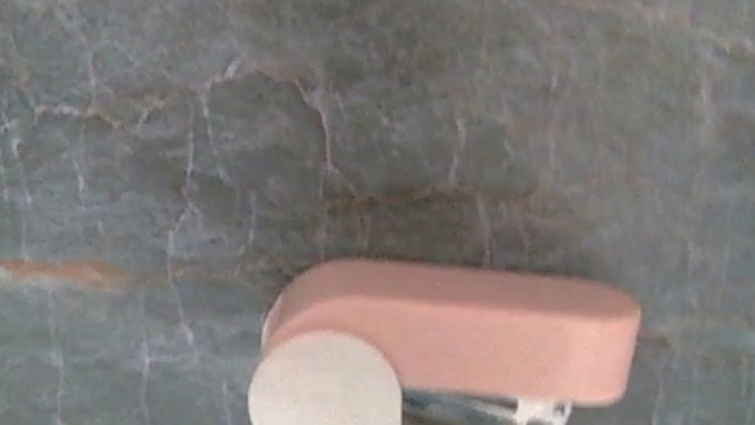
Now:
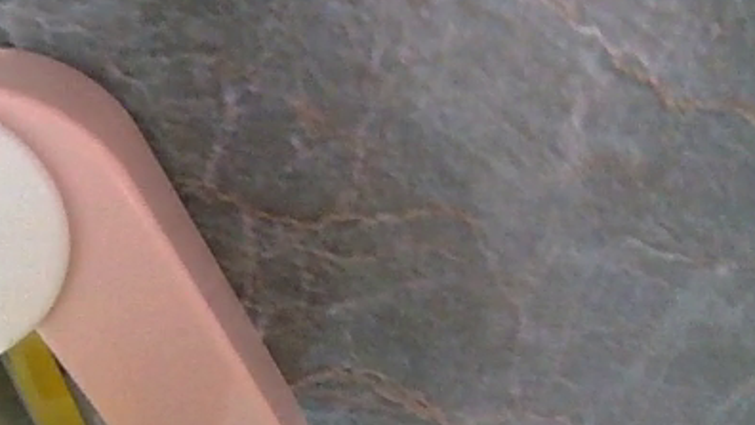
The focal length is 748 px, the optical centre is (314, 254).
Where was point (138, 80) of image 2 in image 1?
[400, 124]
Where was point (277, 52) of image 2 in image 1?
[488, 89]
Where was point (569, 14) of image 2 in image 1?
[686, 24]
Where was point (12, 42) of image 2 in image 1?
[322, 118]
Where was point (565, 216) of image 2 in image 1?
[709, 164]
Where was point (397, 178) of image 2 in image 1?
[581, 158]
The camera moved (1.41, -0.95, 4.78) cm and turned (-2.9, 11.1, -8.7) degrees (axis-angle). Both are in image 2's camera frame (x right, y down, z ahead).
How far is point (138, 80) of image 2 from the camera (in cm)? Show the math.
Same point in image 1: (400, 124)
Lens distortion: small
Without the rotation = (400, 124) rotated by (2.9, -11.1, 8.7) degrees = (277, 89)
Parallax in x = 277 - 138 = 139 px
Pixels from centre = 277 - 314 = -37 px
Depth = (focal length * move right - pixels from centre * move ahead) / parallax = (748 * 1.41 - (-37) * 4.78) / 139 = (1054.68 - (-176.86)) / 139 = 1231.54 / 139 = 8.9 cm
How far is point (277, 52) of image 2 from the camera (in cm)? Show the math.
Same point in image 1: (488, 89)
Lens distortion: small
Without the rotation = (488, 89) rotated by (2.9, -11.1, 8.7) degrees = (367, 71)
Parallax in x = 367 - 277 = 90 px
Pixels from centre = 367 - 314 = 53 px
Depth = (focal length * move right - pixels from centre * move ahead) / parallax = (748 * 1.41 - 53 * 4.78) / 90 = (1054.68 - 253.34) / 90 = 801.34 / 90 = 8.9 cm
